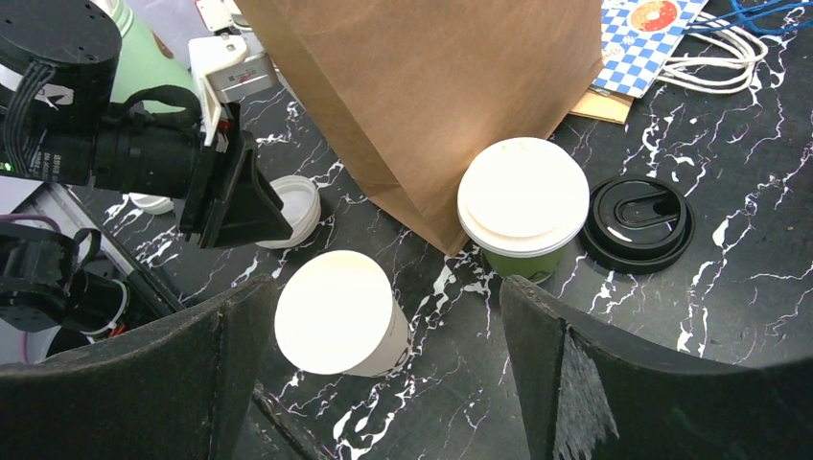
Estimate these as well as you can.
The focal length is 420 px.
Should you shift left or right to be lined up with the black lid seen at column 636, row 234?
Pretty sure it's right.
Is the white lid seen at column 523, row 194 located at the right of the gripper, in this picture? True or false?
True
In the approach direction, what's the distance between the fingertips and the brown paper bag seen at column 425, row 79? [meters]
0.151m more.
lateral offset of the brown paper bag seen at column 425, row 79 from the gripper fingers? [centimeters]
Approximately 2.1cm right.
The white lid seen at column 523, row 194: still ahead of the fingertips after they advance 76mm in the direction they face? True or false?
True
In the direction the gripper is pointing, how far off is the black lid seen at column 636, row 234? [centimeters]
13.2cm or so.
